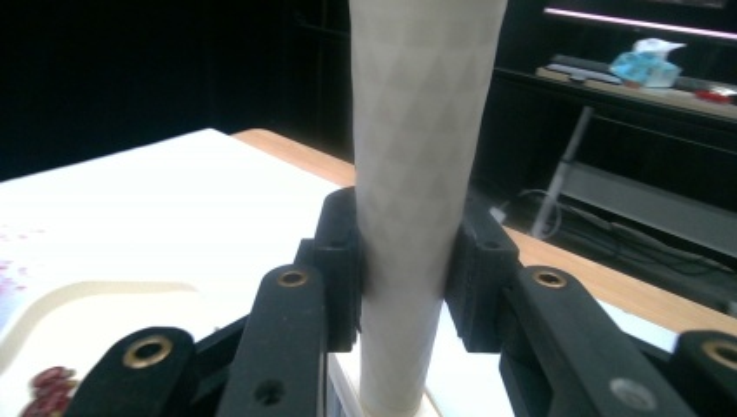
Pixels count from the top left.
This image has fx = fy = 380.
<question>I need to know: is the point at (663, 219) over 3 m from the camera? Write 1 for yes and 0 for no.</question>
<answer>0</answer>
<question>What depth would a depth sensor at the camera report for the point at (723, 157) in m? Digits only.</question>
<answer>1.29</answer>
<question>please estimate depth for the point at (261, 311)
[m] Digits only.</question>
<answer>0.06</answer>
<question>Which is closer to the camera if you compare the point at (205, 101) and the point at (452, 205)?</question>
<answer>point at (452, 205)</answer>
<question>what is distance of the point at (332, 125) to the camera
[m] Digits only.</question>
<answer>1.51</answer>
<question>Any idea how far the point at (261, 311) is from the point at (607, 223) in m? Digits only.</question>
<answer>1.97</answer>
<question>What's the camera depth reading for the point at (607, 223) in m? Digits only.</question>
<answer>1.70</answer>
